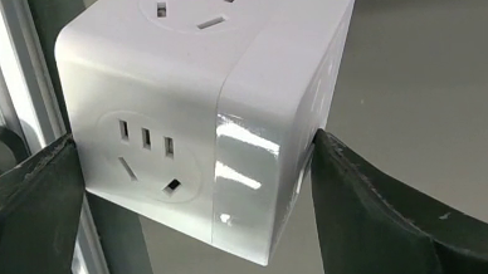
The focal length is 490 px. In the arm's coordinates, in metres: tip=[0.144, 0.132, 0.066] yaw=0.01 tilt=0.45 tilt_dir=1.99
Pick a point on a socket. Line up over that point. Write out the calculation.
Socket: at (200, 69)
Spot straight below the gripper: (196, 145)
Error right in the image ≈ 0.006 m
Error up in the image ≈ 0.038 m
Image right, in the arm's axes = (cos(yaw), sin(yaw)) = (cos(0.01), sin(0.01)) = (1.000, 0.010)
Image up, in the arm's axes = (-sin(yaw), cos(yaw)) = (-0.010, 1.000)
Move = error right × image right + error up × image up = 0.006 × (1.000, 0.010) + 0.038 × (-0.010, 1.000) = (0.006, 0.038) m
New position = tip + move = (0.144, 0.132) + (0.006, 0.038) = (0.150, 0.170) m
Length of the move = √(0.006² + 0.038²) = 0.038 m
Lined up already (within 0.02 m)? 0.038 ≥ 0.02, so no
